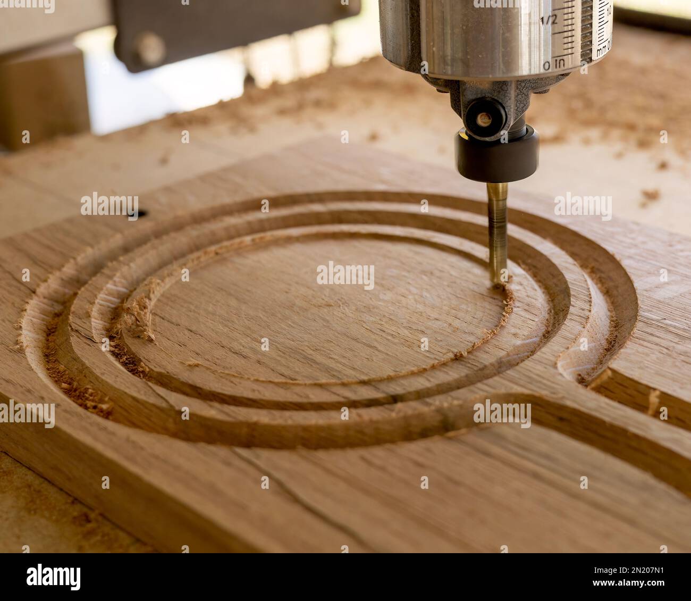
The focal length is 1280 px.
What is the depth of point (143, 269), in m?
0.44
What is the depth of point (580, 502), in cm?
32.3
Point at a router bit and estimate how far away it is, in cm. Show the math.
Position in the image: (497, 232)
Edge pixels: (497, 184), (497, 285)
Size in the image = 285 - 184 = 101 px
Physical size ≈ 3.2 cm
Distance from the camera = focal length * physical size / size in the image = 1280 * 3.2 / 101 = 40.6 cm
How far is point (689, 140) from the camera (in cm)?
56.4
